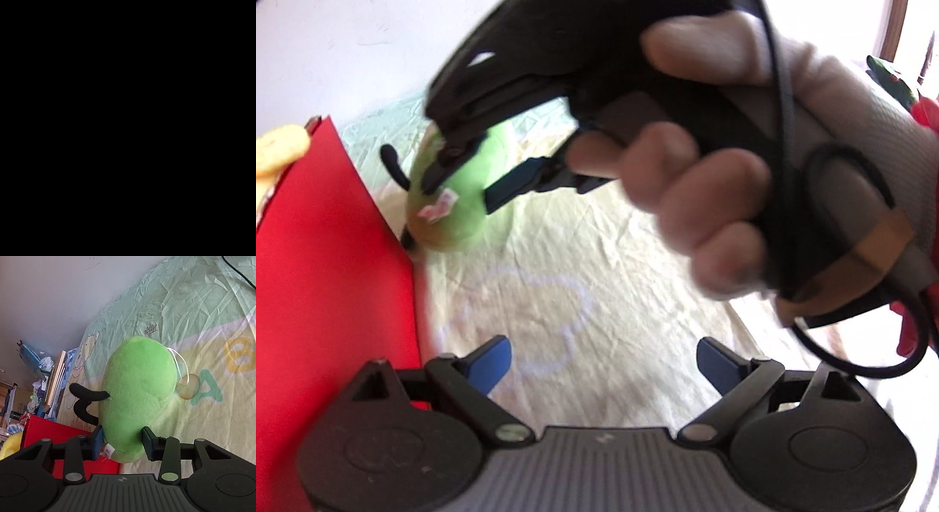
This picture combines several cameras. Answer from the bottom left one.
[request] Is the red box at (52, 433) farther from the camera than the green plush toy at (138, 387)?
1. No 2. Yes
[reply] 2
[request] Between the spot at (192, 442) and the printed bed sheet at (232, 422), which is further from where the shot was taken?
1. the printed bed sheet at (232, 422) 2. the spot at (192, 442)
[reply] 2
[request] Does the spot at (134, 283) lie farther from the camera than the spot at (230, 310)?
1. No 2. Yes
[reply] 2
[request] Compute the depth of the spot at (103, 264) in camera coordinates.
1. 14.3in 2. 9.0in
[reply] 1
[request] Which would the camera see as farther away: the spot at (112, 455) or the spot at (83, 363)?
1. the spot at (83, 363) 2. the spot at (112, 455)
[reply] 1
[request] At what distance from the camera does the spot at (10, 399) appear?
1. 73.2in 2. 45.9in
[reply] 2
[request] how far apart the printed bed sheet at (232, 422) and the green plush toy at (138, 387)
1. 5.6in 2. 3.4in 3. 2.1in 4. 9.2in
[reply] 2
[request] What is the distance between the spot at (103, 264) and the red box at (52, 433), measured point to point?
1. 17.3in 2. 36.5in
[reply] 1
